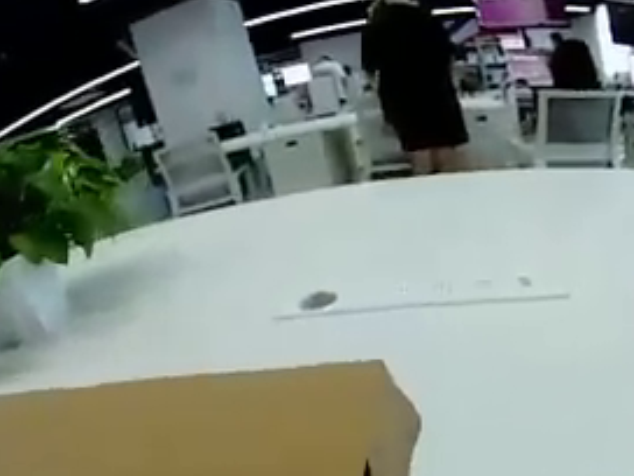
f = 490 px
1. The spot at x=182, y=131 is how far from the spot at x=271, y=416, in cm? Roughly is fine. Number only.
578
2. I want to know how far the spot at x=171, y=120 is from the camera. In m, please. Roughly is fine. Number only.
5.57
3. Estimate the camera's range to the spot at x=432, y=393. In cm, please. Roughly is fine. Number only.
33
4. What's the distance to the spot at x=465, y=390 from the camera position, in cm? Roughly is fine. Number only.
32
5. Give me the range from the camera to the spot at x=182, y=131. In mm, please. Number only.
5586
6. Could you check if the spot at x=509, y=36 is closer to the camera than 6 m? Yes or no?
yes
